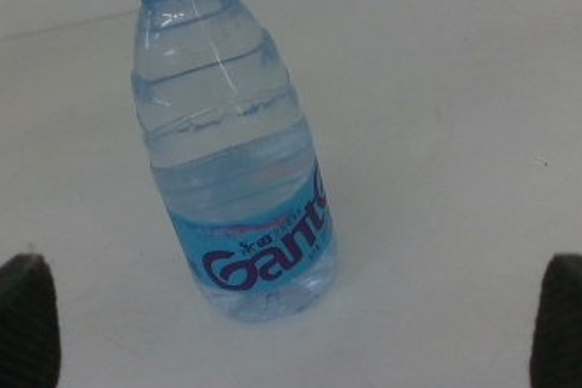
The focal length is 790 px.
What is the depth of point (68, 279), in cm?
37.9
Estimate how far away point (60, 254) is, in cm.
39.7
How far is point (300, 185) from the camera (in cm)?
30.2
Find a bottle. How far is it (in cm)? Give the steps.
Position in the image: (222, 119)
Edges: (143, 140), (296, 99)
Size in pixels = sqrt((296 - 143)^2 + (140 - 99)^2) = 158 px
Actual size ≈ 6.0 cm
Distance = focal length * actual size / size in pixels = 790 * 6.0 / 158 = 30.0 cm
